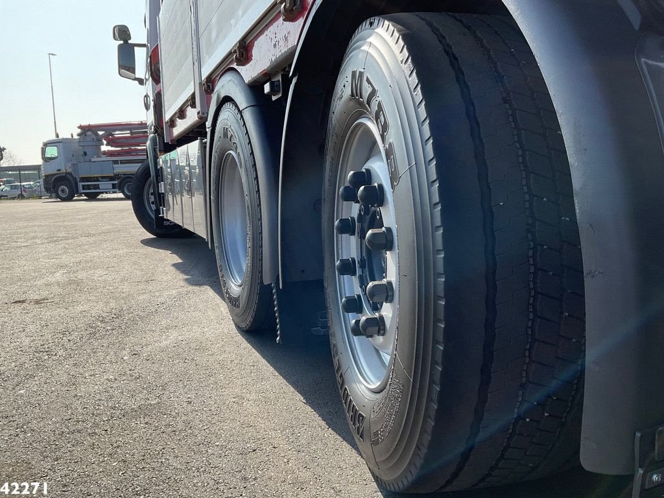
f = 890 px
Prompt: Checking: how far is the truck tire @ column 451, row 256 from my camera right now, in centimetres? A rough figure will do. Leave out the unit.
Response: 170

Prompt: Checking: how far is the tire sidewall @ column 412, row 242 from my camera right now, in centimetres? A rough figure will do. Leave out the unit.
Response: 177

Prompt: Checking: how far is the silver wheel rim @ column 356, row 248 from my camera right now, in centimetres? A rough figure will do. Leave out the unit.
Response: 222

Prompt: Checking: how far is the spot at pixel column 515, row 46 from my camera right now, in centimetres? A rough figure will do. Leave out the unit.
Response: 181

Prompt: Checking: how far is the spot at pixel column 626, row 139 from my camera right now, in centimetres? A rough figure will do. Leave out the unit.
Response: 151

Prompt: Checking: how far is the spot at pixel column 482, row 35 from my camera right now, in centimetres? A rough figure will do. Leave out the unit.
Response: 182

